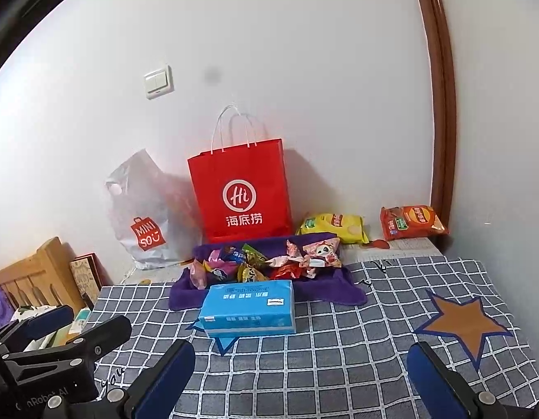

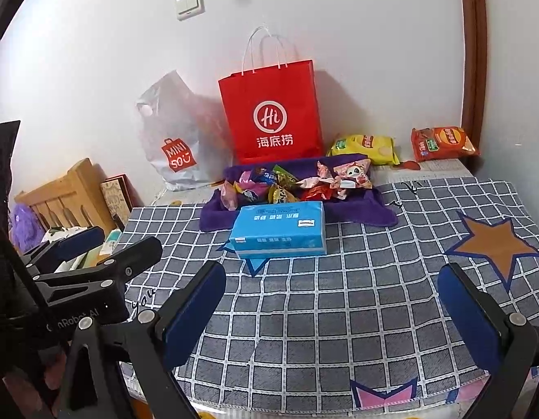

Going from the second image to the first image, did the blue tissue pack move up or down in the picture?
down
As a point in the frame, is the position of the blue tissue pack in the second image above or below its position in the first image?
above
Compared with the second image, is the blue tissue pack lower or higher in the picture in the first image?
lower
